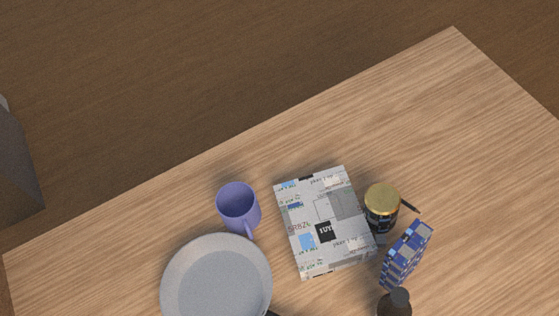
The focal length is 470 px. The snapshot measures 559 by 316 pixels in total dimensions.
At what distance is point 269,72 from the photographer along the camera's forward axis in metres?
2.51

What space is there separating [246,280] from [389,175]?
0.41 m

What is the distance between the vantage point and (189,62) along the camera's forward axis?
8.583 ft

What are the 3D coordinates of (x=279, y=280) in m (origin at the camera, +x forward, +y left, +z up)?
(1.017, 0.001, -0.264)

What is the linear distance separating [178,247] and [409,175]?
56.1 centimetres

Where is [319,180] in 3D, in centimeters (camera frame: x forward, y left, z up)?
(106.5, -9.0, -5.0)

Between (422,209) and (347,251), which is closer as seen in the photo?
(347,251)

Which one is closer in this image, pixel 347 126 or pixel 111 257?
pixel 111 257

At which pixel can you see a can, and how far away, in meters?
(382,207), 0.957 meters

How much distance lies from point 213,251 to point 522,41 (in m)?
2.10

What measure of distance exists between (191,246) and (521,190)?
0.74 metres

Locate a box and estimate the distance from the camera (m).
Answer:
(405, 255), 0.833 m

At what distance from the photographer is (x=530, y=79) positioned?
229.3cm

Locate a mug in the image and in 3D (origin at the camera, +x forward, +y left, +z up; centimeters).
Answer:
[237, 206], at (111.5, 9.9, -11.4)

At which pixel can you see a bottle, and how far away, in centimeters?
[395, 303], 74.3 centimeters

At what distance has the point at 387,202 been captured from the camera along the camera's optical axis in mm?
962

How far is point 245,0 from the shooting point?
281.9 cm

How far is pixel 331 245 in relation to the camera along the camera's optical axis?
3.226 ft

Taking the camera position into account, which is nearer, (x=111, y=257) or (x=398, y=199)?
(x=398, y=199)

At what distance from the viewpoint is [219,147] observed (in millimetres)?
1211

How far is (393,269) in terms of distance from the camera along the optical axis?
0.86 meters
